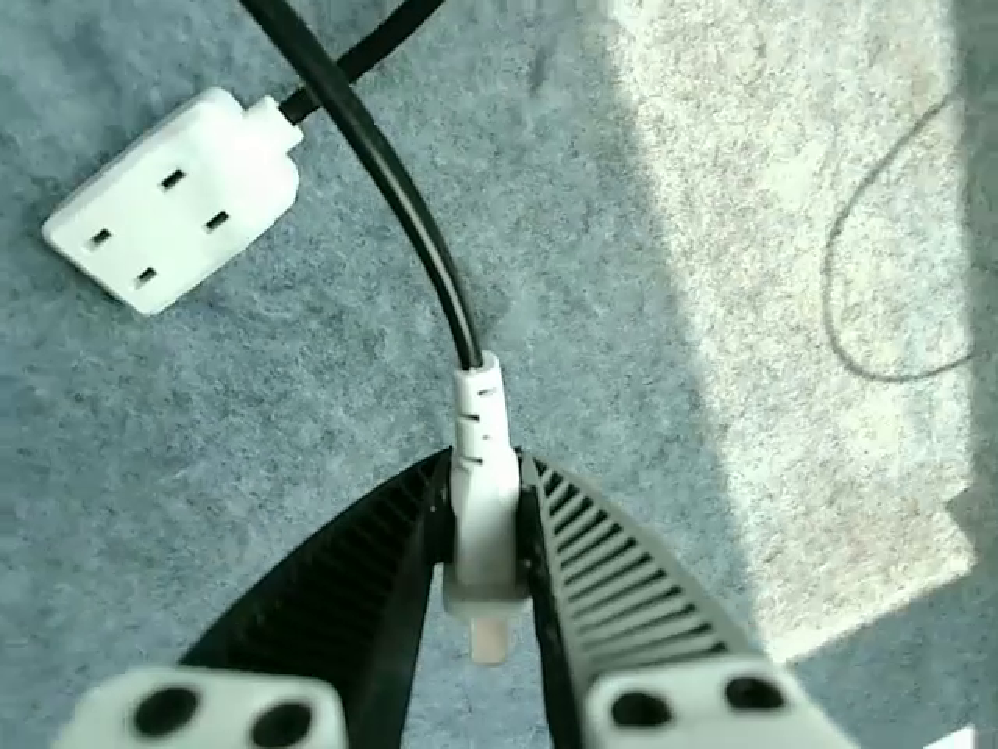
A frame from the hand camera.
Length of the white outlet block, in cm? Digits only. 5.6
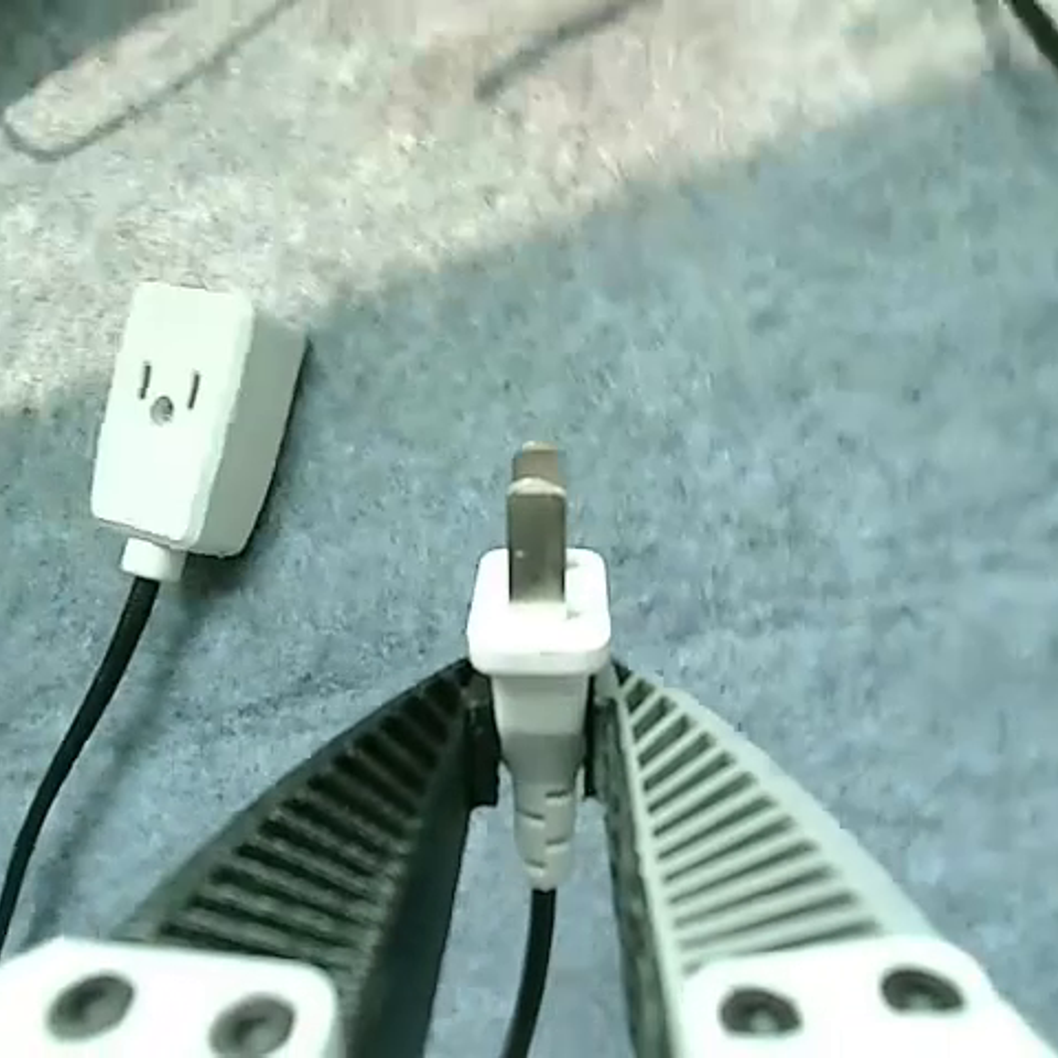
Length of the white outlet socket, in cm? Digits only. 5.7
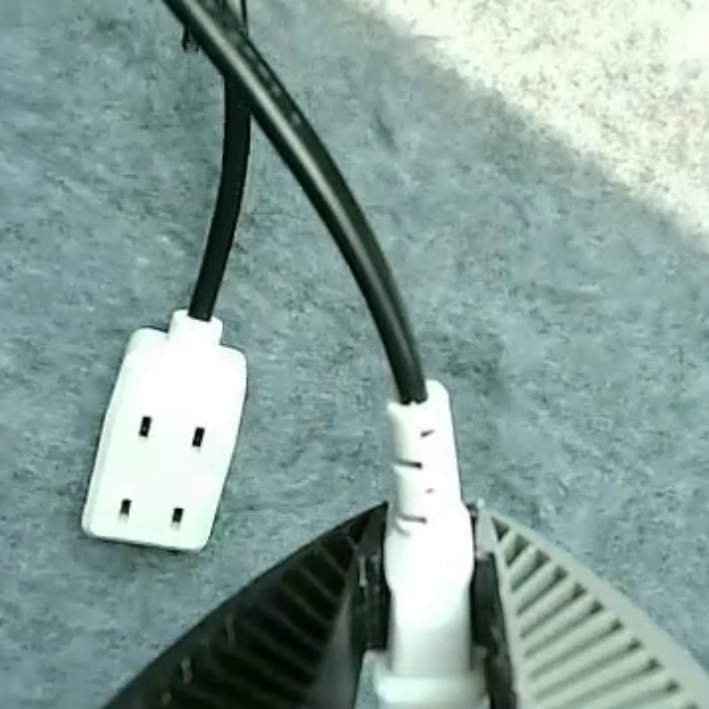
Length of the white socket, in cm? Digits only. 5.5
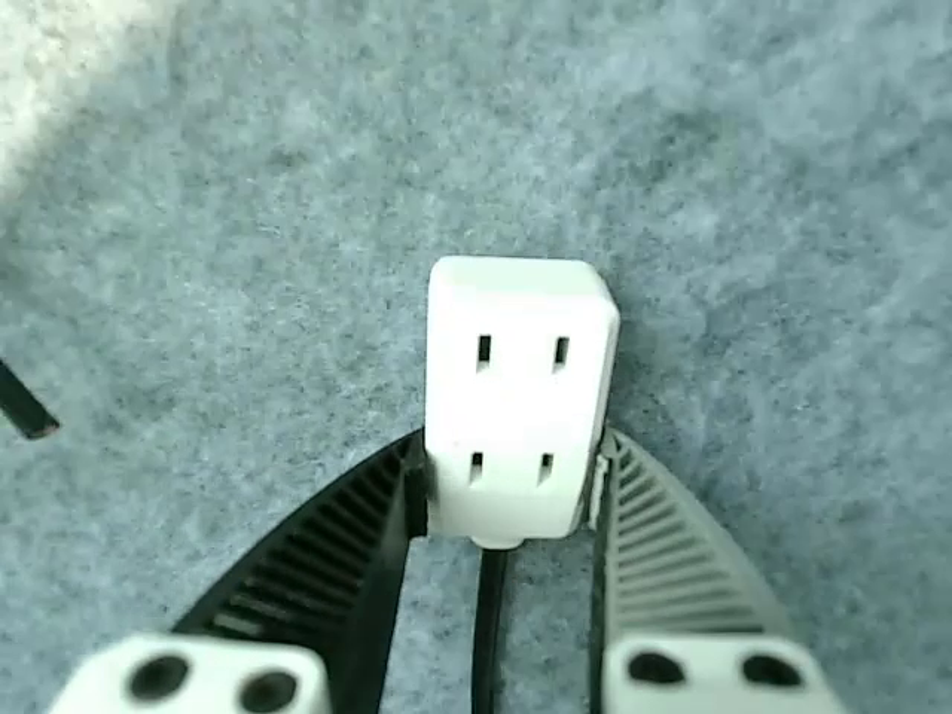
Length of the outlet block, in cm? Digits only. 5.4
